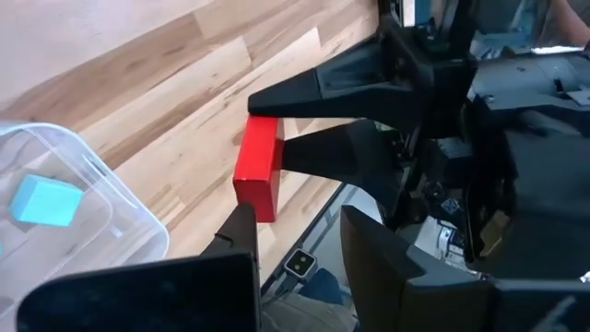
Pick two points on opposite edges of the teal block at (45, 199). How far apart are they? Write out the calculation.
Actual size ≈ 3.3 cm
Opposite edges: (40, 223), (51, 179)
Size in the image = √((51 - 40)² + (223 - 179)²) = 45 px
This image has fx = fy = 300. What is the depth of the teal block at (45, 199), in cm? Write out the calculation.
Depth = focal length · actual size / size in the image = 300 · 3.3 / 45 = 22.0 cm
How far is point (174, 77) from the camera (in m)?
0.30
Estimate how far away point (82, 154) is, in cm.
25.1
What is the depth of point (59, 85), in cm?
22.8
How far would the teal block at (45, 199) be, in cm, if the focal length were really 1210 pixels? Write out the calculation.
Depth = focal length · actual size / size in the image = 1210 · 3.3 / 45 = 88.7 cm
